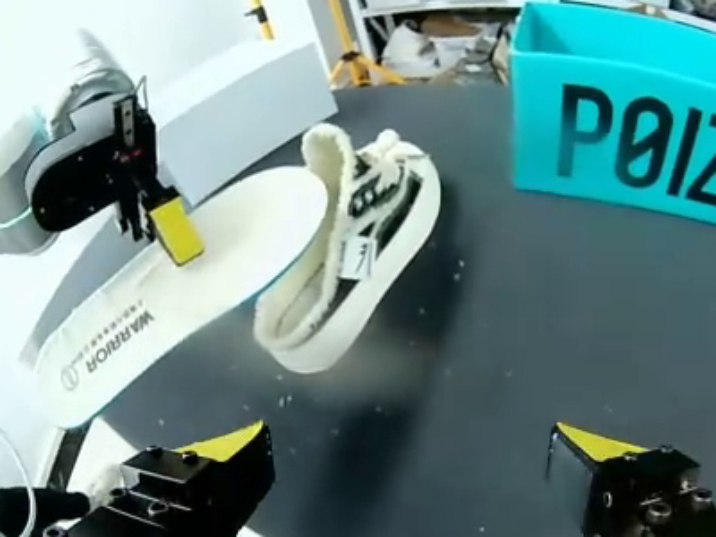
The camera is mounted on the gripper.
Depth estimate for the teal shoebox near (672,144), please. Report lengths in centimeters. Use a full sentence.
Looking through the camera, the teal shoebox near (672,144) is about 24.1 centimeters away.
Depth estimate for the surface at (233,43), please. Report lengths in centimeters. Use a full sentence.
Looking through the camera, the surface at (233,43) is about 158.2 centimeters away.
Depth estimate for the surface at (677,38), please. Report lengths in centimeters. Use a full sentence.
Looking through the camera, the surface at (677,38) is about 31.6 centimeters away.
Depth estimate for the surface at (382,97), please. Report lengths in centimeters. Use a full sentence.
Looking through the camera, the surface at (382,97) is about 61.9 centimeters away.
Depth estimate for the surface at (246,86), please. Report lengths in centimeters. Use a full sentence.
Looking through the camera, the surface at (246,86) is about 50.9 centimeters away.
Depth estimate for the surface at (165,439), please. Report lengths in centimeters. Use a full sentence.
Looking through the camera, the surface at (165,439) is about 29.8 centimeters away.
